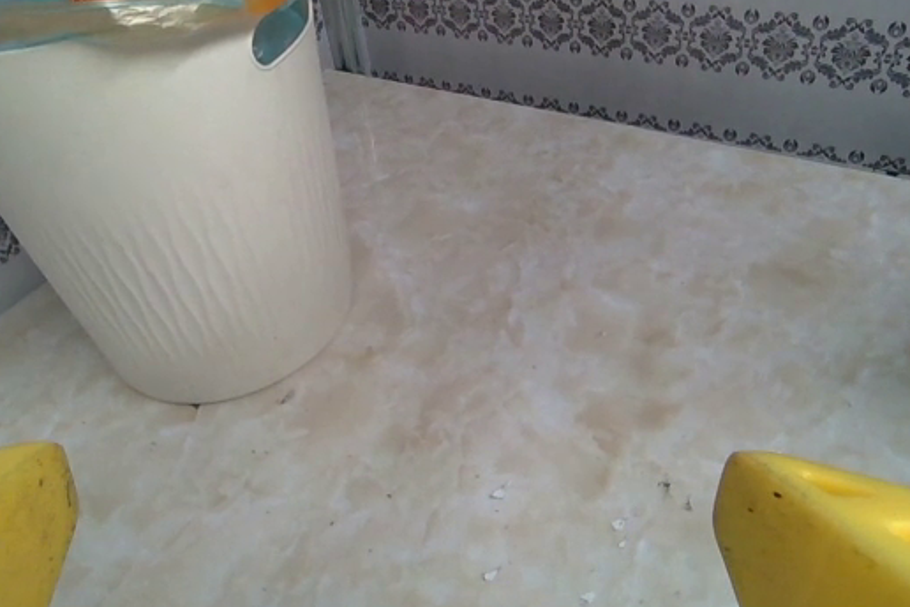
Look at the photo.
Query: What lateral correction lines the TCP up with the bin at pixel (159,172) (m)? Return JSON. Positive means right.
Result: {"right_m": -0.130}
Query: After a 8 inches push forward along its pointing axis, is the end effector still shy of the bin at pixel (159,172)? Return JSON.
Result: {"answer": true}
